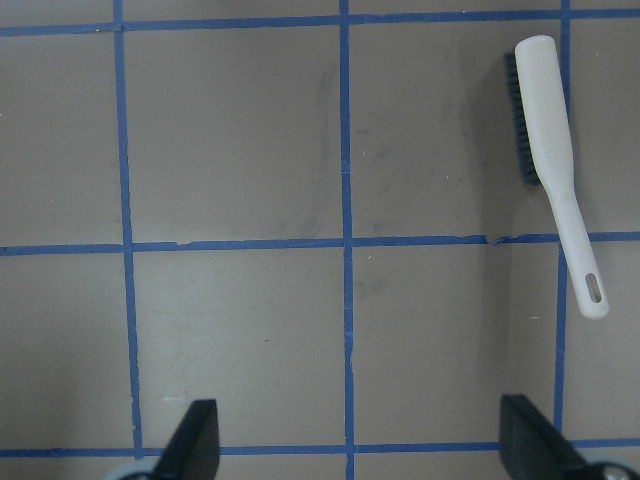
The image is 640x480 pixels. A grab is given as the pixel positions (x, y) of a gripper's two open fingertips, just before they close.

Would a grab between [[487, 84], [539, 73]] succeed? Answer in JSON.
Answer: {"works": false, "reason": "finger_hits_object"}

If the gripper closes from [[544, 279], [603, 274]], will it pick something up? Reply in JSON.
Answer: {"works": false, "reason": "off_balance"}

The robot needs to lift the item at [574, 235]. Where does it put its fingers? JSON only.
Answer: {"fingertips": [[508, 183], [585, 165]]}

